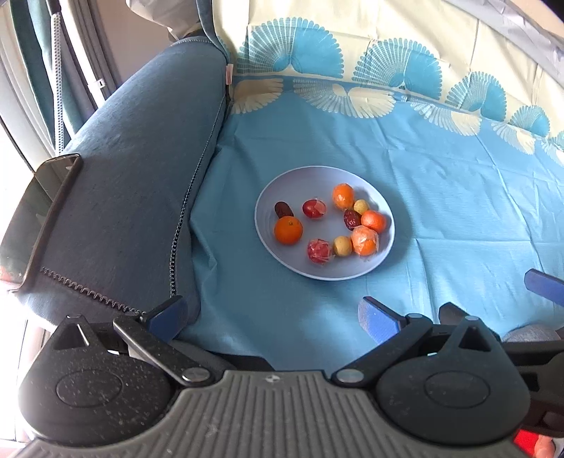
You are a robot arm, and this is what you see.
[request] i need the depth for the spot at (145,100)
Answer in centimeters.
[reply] 31.8 centimeters.
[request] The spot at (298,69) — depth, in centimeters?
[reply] 56.4 centimeters.
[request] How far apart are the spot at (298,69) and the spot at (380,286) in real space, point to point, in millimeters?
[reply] 546 millimeters.
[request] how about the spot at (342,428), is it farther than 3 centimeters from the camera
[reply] Yep.
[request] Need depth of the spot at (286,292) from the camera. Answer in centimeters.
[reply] 31.9 centimeters.
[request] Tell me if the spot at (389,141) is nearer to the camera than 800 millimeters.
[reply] Yep.
